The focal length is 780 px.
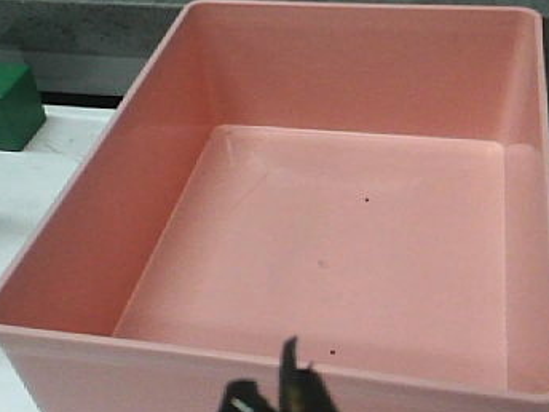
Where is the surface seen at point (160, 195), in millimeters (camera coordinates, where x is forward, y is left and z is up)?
(511, 75, 7)

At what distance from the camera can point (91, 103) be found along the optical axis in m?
0.662

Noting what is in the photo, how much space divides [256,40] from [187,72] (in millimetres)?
56

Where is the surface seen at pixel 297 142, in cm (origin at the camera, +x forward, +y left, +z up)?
(58.9, -1.7, 4.7)

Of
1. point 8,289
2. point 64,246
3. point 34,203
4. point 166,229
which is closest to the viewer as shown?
point 8,289

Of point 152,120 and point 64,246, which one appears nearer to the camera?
point 64,246

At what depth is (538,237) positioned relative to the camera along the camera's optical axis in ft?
1.224

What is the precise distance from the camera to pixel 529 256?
393 mm

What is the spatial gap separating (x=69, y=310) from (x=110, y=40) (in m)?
0.275

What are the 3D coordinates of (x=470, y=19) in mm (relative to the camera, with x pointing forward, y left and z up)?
(523, -128, 122)

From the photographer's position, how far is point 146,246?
49.2 centimetres

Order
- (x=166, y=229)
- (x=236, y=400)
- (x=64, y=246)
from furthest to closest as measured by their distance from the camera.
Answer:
(x=166, y=229) → (x=64, y=246) → (x=236, y=400)

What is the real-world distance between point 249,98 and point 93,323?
0.236m

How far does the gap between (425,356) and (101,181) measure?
200 mm

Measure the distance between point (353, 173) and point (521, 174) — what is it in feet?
0.414

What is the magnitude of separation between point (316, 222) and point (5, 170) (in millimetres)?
246

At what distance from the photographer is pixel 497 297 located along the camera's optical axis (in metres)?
0.456

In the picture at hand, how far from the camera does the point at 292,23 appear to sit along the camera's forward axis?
1.803 ft

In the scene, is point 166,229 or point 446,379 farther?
point 166,229

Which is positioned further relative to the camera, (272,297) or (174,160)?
(174,160)

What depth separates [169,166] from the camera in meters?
0.525

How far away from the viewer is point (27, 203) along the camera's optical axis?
558mm

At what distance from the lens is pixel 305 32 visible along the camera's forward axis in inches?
21.73
